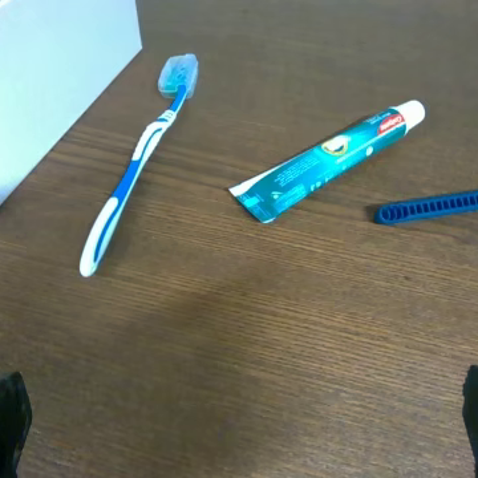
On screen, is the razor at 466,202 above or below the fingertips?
Above.
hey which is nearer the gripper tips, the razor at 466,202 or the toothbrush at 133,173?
The toothbrush.
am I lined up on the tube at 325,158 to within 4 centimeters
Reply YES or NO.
NO.
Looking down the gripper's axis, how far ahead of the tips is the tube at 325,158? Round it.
Roughly 19 centimeters.
